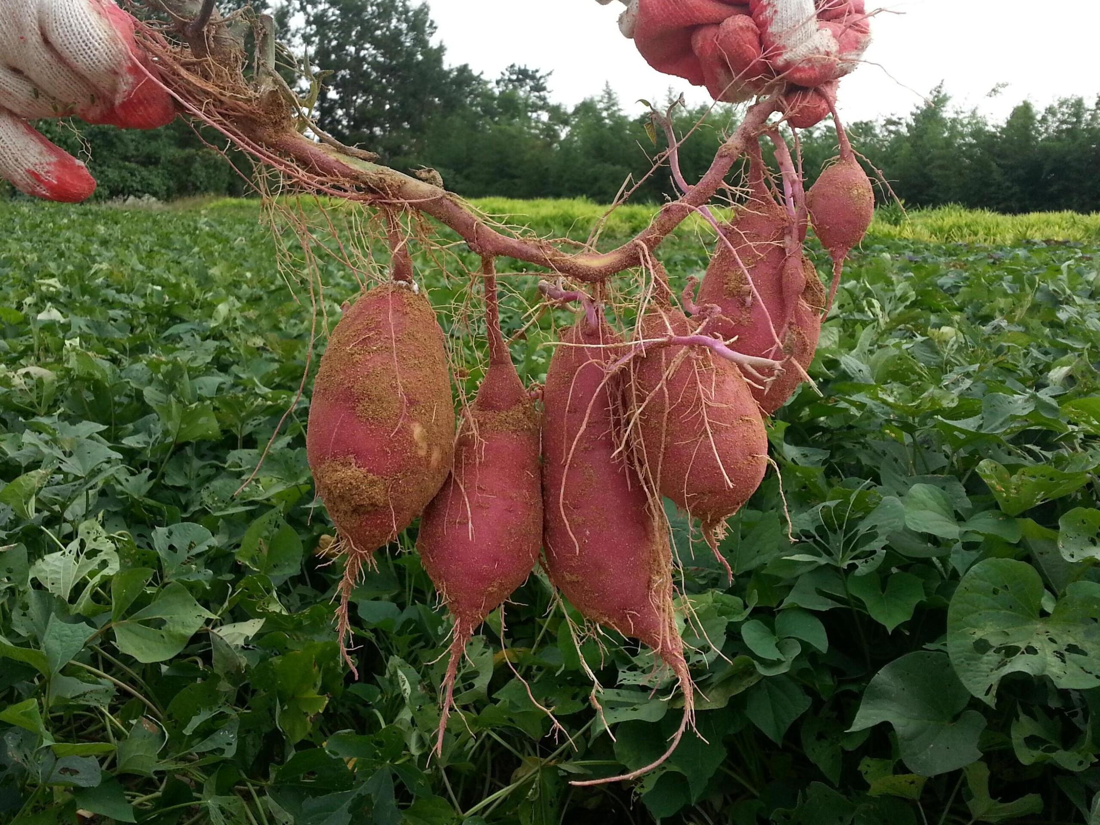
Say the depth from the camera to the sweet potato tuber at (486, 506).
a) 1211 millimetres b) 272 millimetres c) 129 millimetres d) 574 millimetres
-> d
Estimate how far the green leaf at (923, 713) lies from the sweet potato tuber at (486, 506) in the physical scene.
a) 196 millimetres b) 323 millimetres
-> b
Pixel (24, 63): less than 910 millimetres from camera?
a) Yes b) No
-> a
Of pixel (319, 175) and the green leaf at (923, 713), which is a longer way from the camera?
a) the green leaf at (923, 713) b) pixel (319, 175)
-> a
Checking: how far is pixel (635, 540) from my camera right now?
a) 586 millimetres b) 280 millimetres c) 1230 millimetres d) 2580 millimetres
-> a
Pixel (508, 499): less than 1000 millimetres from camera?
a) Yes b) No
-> a
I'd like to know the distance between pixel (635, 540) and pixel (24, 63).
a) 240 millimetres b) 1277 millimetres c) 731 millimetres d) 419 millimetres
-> d
